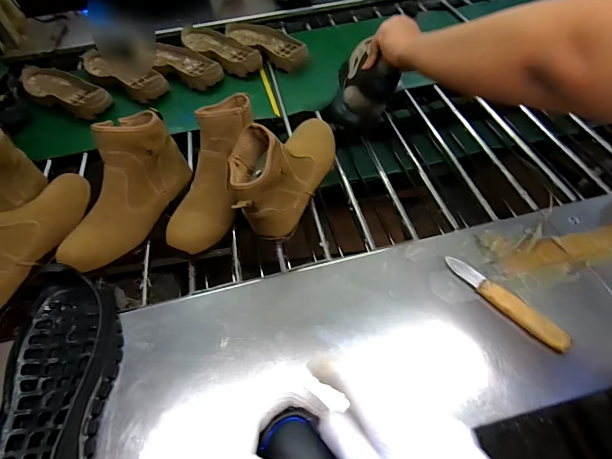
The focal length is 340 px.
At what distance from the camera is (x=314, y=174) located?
0.565 m

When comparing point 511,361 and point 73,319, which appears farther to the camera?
point 73,319

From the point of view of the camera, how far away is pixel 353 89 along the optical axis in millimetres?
610

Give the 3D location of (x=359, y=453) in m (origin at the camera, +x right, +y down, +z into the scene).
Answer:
(0.037, 0.157, 0.241)

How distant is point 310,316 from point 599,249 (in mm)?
419

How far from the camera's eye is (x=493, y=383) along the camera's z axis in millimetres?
387

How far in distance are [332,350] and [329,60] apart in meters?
0.818

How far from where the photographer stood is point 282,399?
0.975 ft

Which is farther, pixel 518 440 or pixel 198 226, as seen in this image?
pixel 518 440

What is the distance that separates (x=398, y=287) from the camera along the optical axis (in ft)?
1.534

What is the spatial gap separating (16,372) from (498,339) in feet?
1.861

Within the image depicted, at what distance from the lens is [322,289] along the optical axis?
0.468 meters

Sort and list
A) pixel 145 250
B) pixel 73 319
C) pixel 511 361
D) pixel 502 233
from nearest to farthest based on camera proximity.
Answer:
pixel 511 361 < pixel 73 319 < pixel 502 233 < pixel 145 250

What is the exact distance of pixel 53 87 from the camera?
848mm

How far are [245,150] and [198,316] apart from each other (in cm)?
24.1

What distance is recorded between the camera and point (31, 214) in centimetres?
51.0

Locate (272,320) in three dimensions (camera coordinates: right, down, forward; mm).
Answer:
(-43, 119, 452)

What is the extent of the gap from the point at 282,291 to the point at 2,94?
32.98 inches

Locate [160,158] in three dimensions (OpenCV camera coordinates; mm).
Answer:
(-238, -116, 561)

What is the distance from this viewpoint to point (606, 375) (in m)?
0.391

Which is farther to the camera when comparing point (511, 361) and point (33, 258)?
point (33, 258)

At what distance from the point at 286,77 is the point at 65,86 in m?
0.548

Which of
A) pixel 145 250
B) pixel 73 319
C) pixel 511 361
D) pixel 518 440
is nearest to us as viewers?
pixel 511 361
